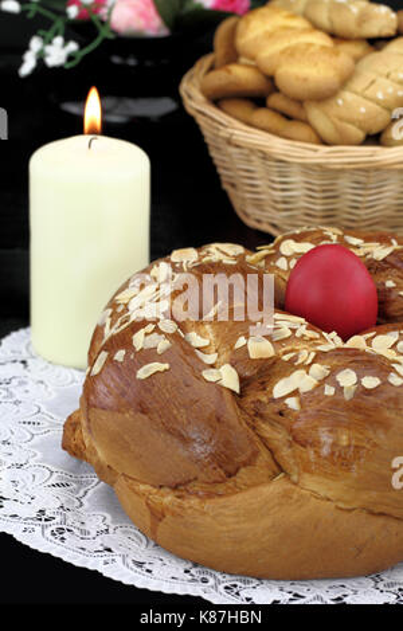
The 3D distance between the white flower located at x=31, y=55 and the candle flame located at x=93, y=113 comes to 158 mm.
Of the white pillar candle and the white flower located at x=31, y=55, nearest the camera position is the white pillar candle.
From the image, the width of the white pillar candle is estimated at 67 mm.
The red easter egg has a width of 39 mm.
